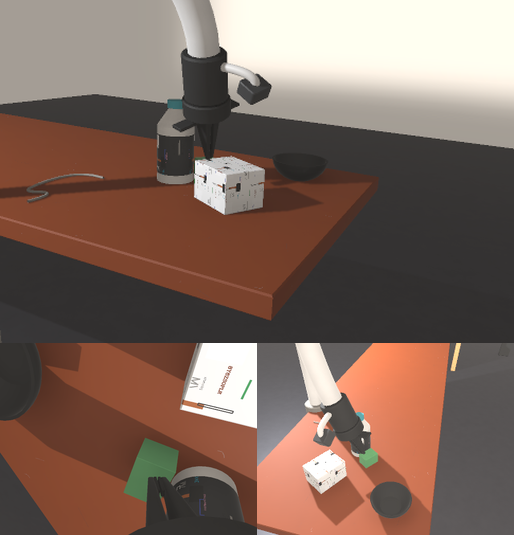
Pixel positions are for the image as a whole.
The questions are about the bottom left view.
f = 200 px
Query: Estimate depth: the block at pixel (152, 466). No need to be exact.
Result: ~16 cm.
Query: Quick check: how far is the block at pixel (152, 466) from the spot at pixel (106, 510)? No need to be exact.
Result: ~13 cm.
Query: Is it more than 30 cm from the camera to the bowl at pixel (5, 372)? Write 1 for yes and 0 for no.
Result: 0
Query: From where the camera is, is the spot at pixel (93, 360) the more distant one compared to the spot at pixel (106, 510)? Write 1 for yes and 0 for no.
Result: 0
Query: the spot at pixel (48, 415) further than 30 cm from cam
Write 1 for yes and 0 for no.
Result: 0
